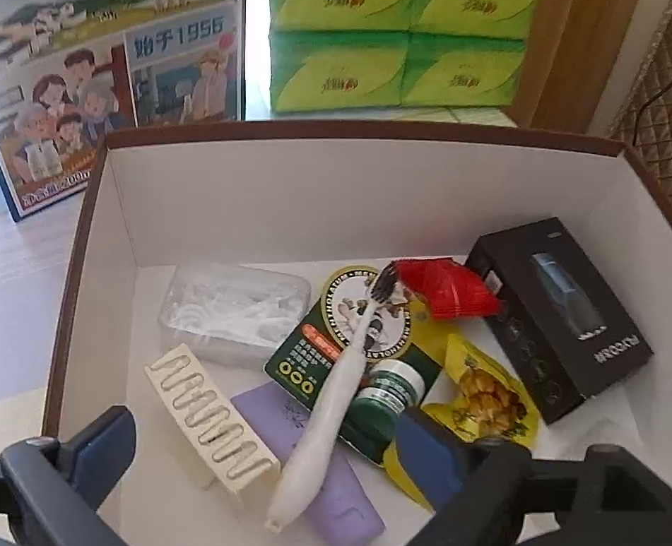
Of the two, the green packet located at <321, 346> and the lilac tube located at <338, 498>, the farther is the green packet.
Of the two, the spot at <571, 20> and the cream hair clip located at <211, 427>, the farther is the spot at <571, 20>.
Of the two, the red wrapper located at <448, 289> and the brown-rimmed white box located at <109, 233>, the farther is the red wrapper.
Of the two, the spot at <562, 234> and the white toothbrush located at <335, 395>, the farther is the spot at <562, 234>.
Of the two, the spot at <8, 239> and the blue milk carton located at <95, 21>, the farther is the spot at <8, 239>.
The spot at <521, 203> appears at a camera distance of 35.5 cm.
